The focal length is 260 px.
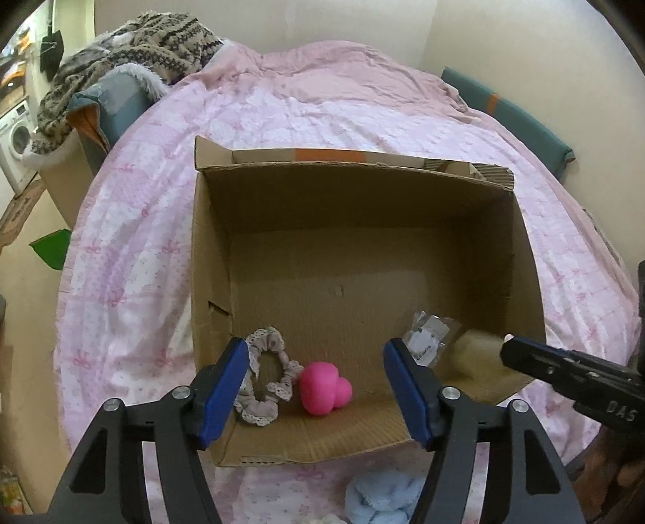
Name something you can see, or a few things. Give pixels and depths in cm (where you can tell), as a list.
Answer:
- clear plastic packet [430,338]
- open cardboard box [353,207]: 22.3 cm
- washing machine [15,140]
- grey lace scrunchie [265,378]
- pink heart-shaped squishy [323,389]: 17.7 cm
- pink quilt [319,111]: 65.4 cm

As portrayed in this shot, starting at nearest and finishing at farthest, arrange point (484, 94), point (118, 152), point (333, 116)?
point (118, 152)
point (333, 116)
point (484, 94)

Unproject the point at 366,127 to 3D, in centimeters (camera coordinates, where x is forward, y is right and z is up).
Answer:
(55.7, 10.8, 32.6)

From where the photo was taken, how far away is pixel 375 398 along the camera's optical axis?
21.2 cm

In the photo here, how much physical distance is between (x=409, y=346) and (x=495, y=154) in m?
0.793

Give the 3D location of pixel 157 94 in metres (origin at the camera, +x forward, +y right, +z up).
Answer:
(0.402, -0.370, 0.388)

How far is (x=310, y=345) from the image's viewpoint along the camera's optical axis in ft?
0.732

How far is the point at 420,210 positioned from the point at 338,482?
26.4cm

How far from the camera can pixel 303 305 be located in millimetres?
235

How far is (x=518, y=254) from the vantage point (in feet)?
0.658

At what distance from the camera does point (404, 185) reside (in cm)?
19.2

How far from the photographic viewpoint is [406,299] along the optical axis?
0.253 meters

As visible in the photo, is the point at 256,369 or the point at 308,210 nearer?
the point at 256,369

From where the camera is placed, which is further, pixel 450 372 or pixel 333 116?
pixel 333 116

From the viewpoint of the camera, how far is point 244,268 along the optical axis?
23.6 cm

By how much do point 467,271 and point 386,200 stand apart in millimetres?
149

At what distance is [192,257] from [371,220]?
7.00 inches

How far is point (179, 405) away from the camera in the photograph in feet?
0.207
